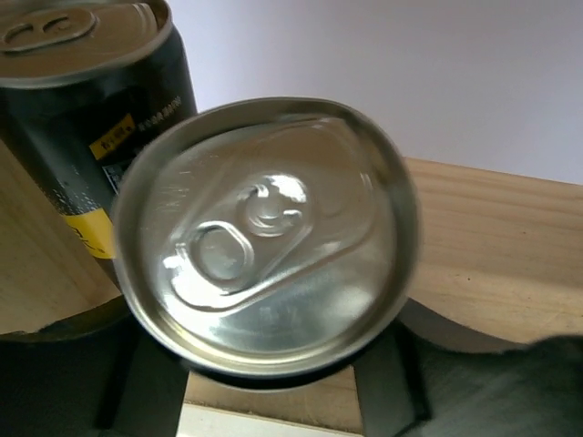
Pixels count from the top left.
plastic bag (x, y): Not in the image.
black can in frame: Yes.
